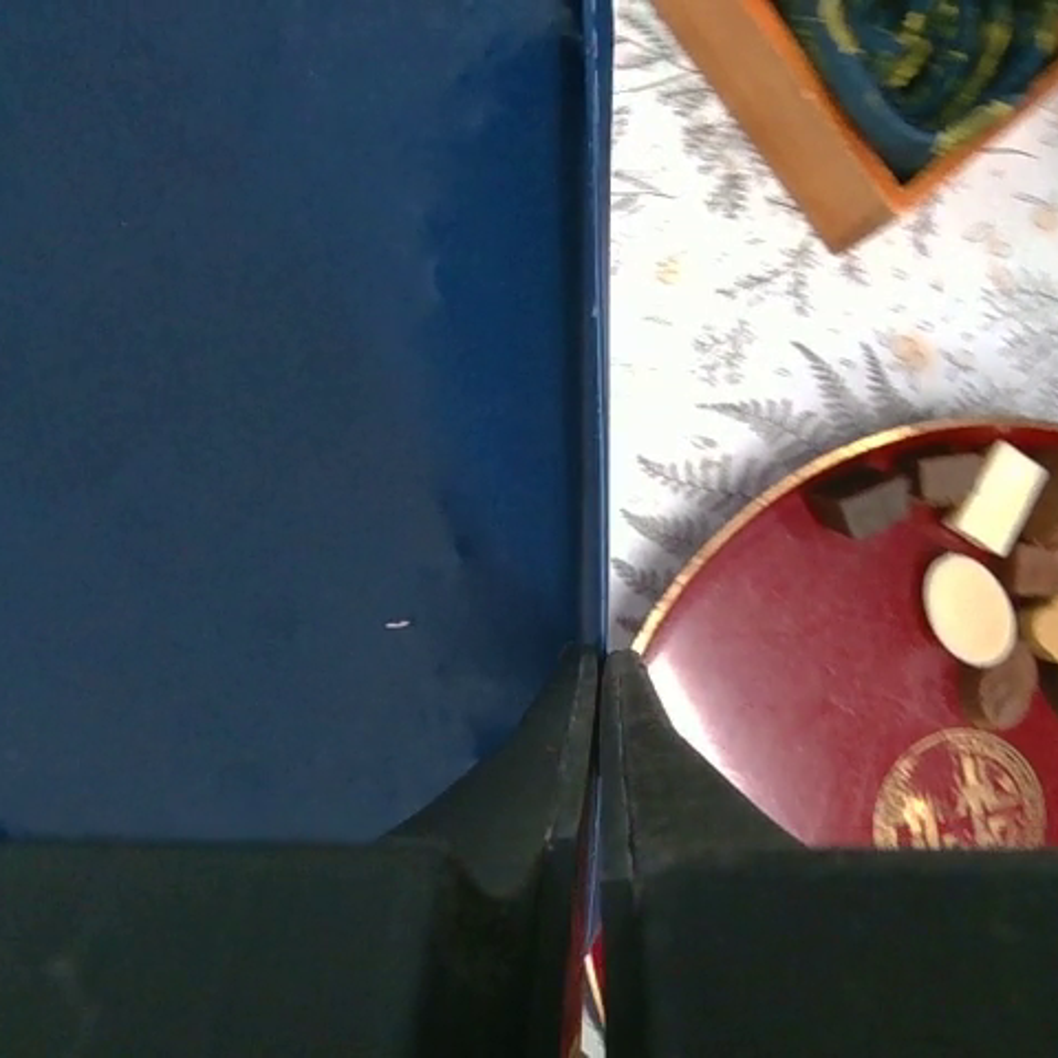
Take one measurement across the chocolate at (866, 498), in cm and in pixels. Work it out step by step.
Real size ≈ 3.2 cm
Opposite edges: (816, 519), (904, 484)
Size in pixels = √((904 − 816)² + (519 − 484)²) = 95 px
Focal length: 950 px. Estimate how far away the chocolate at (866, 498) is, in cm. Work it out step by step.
Distance = focal length × real size / size in pixels = 950 × 3.2 / 95 = 32.0 cm
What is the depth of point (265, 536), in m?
0.155
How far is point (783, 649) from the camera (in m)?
0.343
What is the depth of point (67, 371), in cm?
15.1
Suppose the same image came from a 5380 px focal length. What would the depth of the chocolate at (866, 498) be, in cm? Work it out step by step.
Distance = focal length × real size / size in pixels = 5380 × 3.2 / 95 = 181.2 cm
